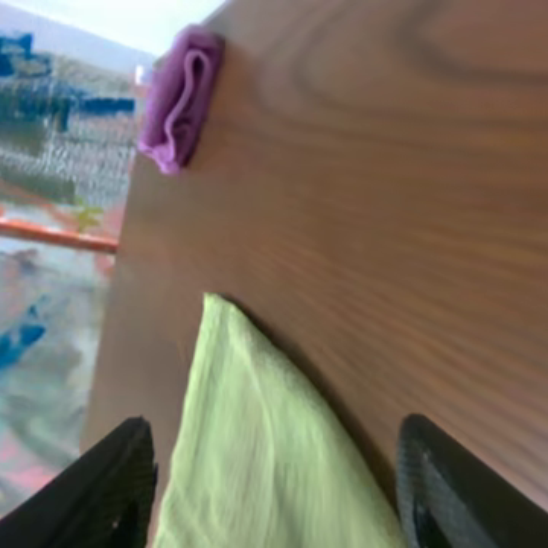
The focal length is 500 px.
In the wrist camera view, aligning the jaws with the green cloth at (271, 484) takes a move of 0.0 cm right and 14.8 cm down.
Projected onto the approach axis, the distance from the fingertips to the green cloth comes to 12.6 cm.
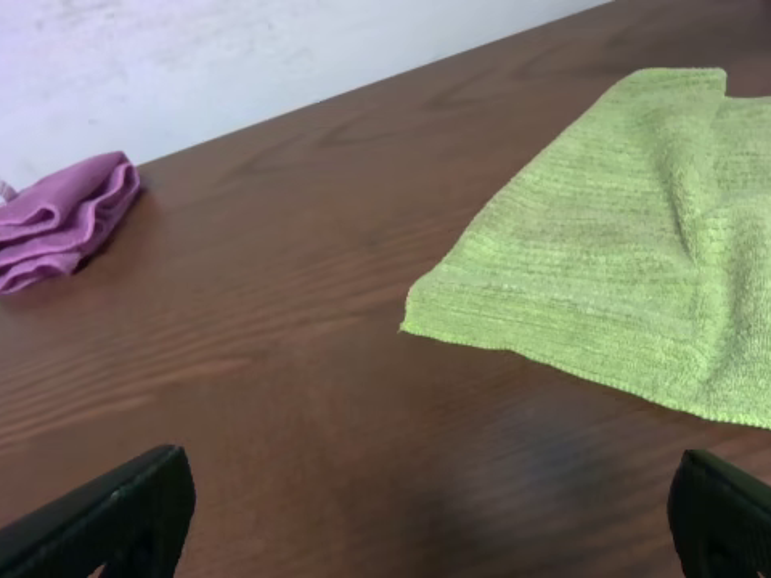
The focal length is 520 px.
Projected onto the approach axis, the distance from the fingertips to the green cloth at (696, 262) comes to 20.5 cm.
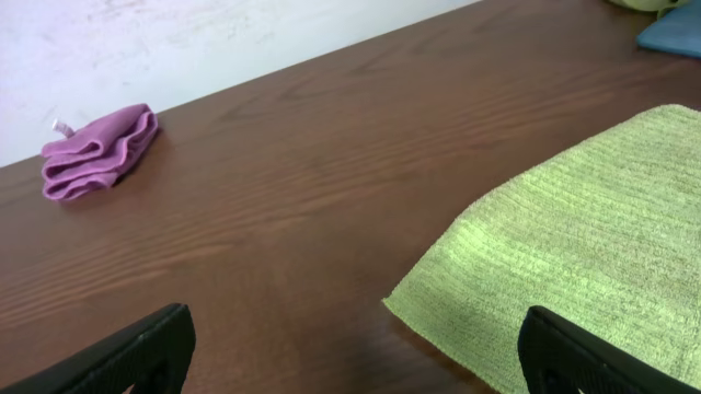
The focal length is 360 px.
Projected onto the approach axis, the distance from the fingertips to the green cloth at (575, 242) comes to 13.5 cm.
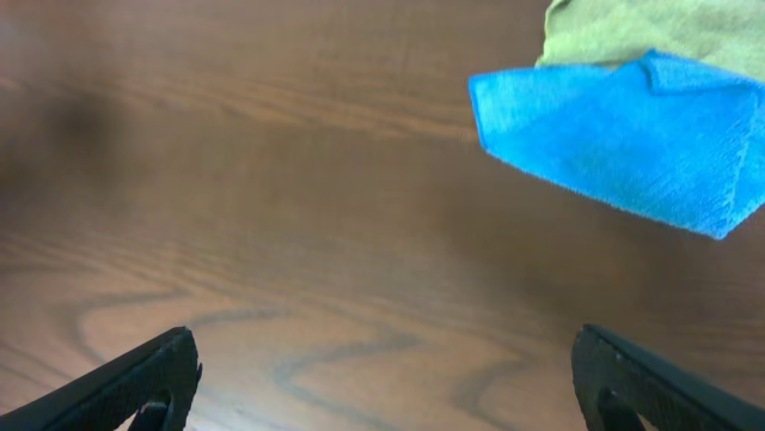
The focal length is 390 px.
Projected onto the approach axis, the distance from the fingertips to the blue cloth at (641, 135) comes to 24.9 cm.
